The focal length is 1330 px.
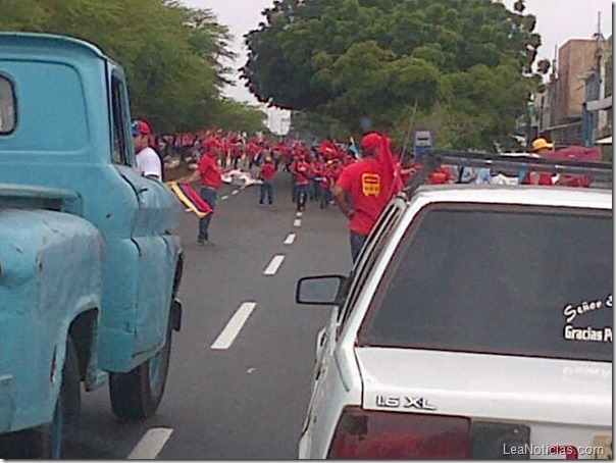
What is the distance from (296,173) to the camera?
127ft

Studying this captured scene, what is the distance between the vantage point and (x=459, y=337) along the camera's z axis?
4277mm

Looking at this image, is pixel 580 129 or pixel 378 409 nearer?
pixel 378 409

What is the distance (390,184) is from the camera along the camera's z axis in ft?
40.0

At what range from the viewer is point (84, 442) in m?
7.75

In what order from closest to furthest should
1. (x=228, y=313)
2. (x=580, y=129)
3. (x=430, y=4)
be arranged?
(x=228, y=313) → (x=430, y=4) → (x=580, y=129)

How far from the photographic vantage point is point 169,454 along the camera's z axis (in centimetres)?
762

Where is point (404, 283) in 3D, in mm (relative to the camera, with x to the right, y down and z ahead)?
(318, 170, 4379)

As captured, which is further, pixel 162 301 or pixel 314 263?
pixel 314 263

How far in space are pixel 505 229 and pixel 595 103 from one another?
4743cm

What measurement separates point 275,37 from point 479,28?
8.59 m

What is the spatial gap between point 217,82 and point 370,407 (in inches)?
2332

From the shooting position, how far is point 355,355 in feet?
13.7

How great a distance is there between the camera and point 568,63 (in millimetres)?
77188

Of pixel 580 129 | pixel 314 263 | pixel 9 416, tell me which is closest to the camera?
pixel 9 416

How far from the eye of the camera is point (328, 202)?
135 ft

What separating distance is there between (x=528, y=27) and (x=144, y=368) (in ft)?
171

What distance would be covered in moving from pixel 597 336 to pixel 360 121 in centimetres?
4011

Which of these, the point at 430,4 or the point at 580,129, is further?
the point at 580,129

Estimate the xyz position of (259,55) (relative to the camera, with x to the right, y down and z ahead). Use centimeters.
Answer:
(-200, -728, 5491)

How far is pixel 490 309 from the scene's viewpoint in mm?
4344

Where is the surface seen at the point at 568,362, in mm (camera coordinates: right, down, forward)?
(820, 413, 4180)

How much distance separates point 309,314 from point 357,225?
2.02m
